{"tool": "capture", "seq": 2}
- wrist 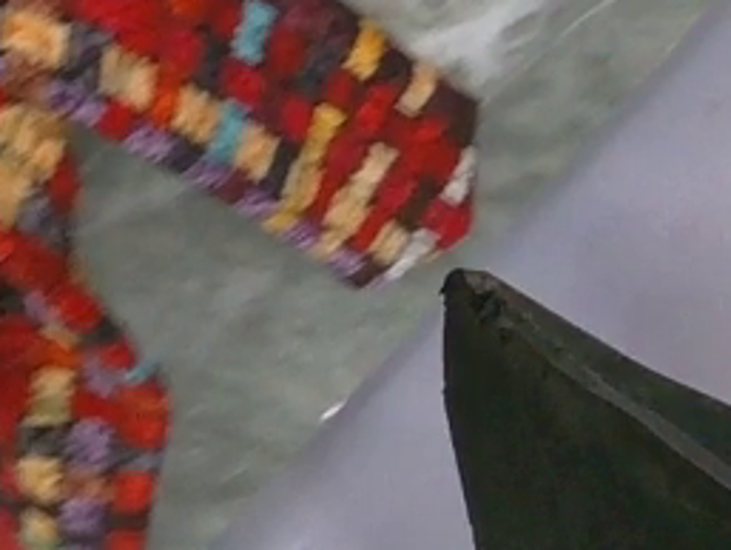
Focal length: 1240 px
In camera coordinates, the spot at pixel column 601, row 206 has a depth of 23.3 cm.
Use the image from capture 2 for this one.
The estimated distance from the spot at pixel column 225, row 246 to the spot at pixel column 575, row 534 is 10.4 cm.
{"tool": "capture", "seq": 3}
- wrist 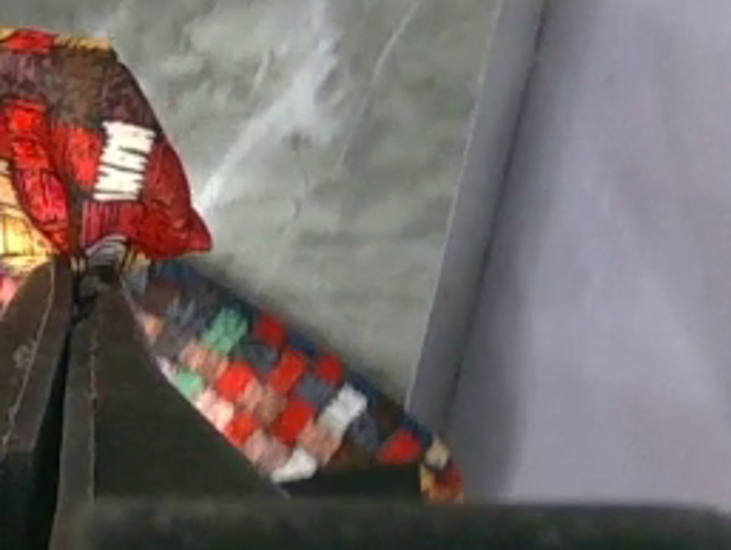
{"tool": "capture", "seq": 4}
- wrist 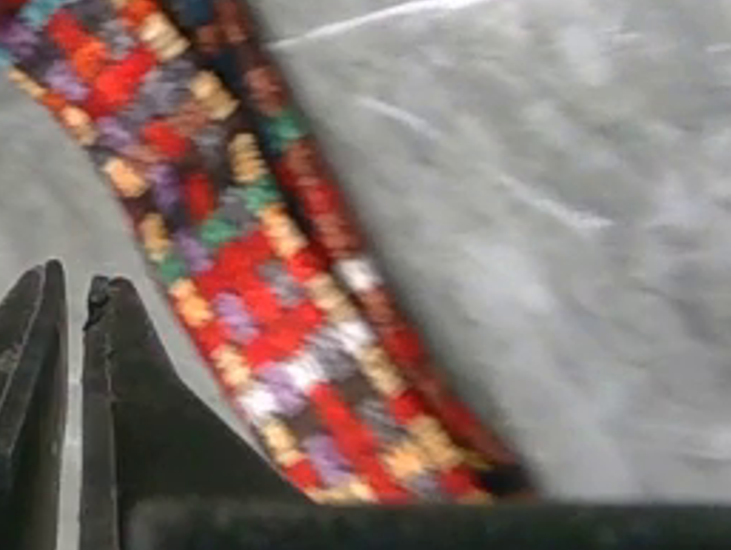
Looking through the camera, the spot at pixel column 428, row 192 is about 21.2 cm away.
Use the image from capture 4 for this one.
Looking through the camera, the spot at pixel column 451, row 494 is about 21.4 cm away.
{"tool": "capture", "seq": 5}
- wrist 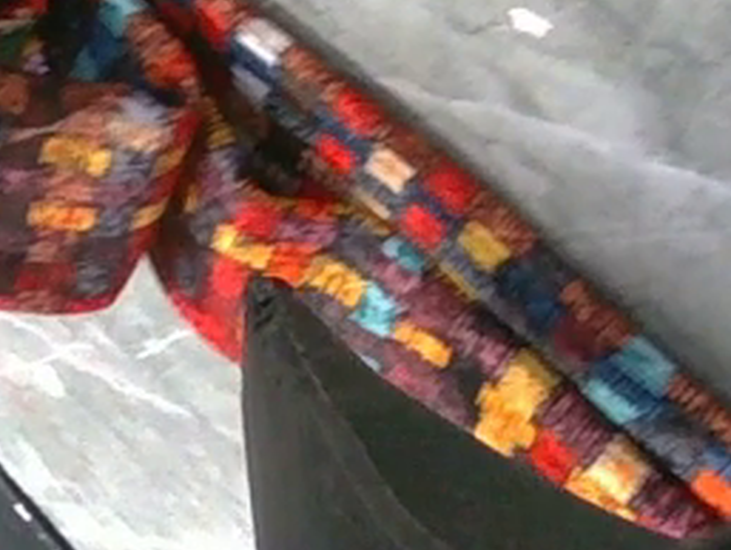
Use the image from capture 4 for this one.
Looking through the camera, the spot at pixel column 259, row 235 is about 21.6 cm away.
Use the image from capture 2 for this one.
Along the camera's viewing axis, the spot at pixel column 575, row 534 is 11.1 cm out.
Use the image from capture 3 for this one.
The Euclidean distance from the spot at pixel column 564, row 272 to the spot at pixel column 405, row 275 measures 2.8 cm.
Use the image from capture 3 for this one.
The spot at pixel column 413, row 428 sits 23.5 cm from the camera.
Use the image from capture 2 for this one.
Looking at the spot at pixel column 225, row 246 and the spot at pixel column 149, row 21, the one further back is the spot at pixel column 225, row 246.
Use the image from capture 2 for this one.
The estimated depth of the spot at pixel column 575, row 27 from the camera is 20.2 cm.
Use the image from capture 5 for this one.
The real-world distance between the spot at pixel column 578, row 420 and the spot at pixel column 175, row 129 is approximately 6.2 cm.
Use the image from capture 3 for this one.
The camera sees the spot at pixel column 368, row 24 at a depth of 21.9 cm.
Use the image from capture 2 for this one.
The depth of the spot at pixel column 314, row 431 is 24.0 cm.
